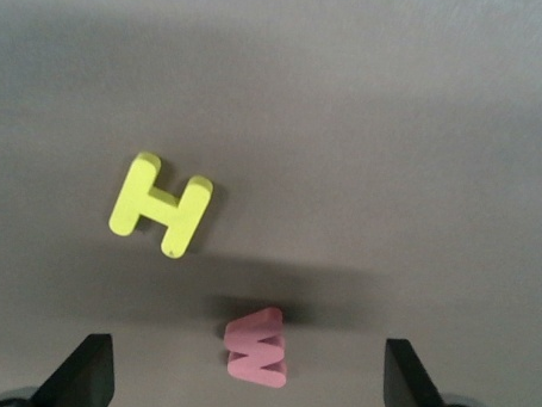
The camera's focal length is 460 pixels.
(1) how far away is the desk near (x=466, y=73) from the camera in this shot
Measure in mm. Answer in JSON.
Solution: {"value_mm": 147}
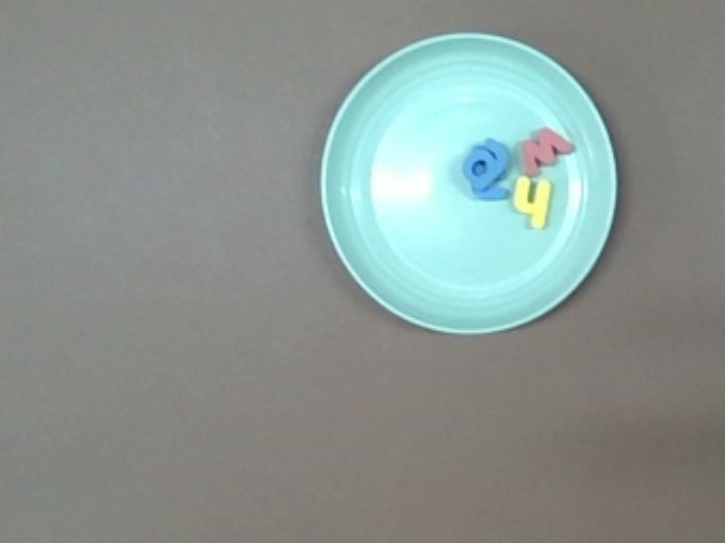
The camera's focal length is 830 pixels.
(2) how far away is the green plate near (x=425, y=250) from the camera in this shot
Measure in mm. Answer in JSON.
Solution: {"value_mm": 592}
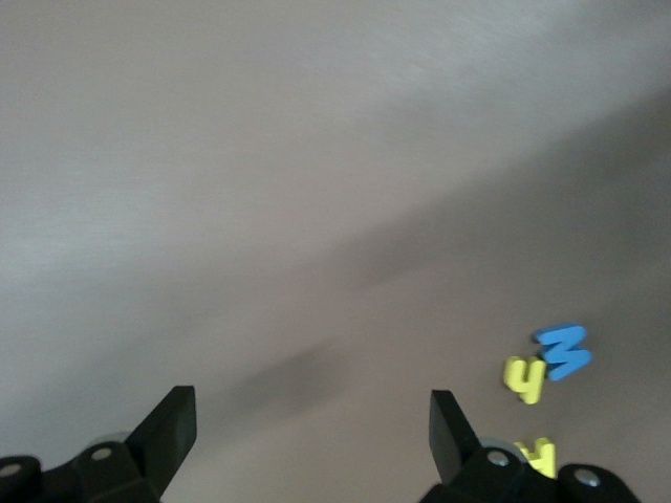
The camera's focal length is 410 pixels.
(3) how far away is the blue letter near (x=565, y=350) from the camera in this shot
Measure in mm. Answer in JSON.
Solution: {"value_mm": 280}
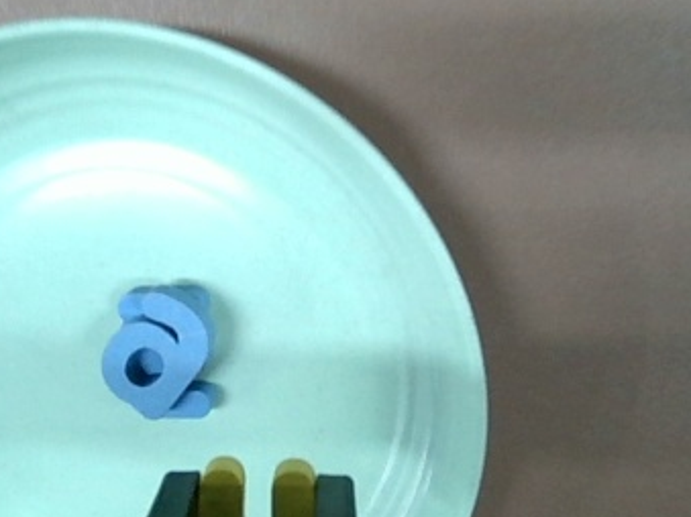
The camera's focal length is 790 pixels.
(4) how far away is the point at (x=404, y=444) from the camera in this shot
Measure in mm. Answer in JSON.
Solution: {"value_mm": 215}
